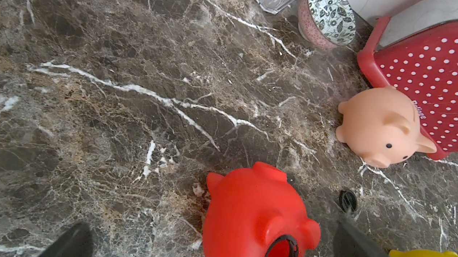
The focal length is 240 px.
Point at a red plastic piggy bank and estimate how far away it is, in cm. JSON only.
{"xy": [259, 231], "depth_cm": 21.1}
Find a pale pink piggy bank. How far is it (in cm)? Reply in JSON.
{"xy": [379, 128], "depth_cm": 35.8}
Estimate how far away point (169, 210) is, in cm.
28.2
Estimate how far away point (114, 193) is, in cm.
26.2
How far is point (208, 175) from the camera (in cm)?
29.6
